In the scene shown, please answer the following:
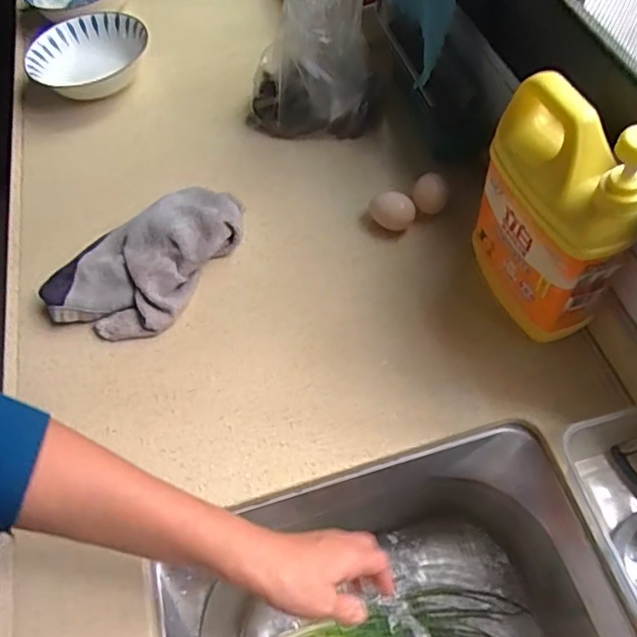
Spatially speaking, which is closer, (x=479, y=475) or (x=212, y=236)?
(x=479, y=475)

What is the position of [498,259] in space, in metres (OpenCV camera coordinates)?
(0.176, -0.058, 0.546)

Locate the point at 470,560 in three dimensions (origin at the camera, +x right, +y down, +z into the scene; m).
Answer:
(0.172, 0.273, 0.633)

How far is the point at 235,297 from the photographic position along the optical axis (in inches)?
25.39

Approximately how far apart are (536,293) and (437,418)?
0.151 metres

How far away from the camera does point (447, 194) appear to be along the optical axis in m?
0.664

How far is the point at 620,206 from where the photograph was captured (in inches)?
15.52

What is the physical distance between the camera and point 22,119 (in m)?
0.867

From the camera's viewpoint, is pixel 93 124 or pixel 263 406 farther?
pixel 93 124

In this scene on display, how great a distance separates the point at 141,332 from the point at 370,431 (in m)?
0.277

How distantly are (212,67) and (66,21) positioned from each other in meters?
0.260

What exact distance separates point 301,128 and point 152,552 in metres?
0.556

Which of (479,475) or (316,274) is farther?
(316,274)

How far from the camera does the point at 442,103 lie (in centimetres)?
68.1

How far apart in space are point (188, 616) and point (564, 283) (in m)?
0.432

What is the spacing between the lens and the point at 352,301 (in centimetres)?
63.2

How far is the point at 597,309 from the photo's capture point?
532mm

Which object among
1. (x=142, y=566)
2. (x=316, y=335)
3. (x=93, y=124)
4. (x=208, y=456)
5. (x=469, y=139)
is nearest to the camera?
(x=142, y=566)

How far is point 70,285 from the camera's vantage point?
64.1 centimetres

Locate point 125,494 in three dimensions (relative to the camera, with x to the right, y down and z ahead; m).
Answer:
(-0.128, 0.117, 0.383)

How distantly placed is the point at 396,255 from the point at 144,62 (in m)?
0.499

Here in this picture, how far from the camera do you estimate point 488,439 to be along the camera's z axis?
54.0 centimetres

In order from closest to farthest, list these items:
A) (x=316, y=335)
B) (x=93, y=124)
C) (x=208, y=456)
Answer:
1. (x=208, y=456)
2. (x=316, y=335)
3. (x=93, y=124)
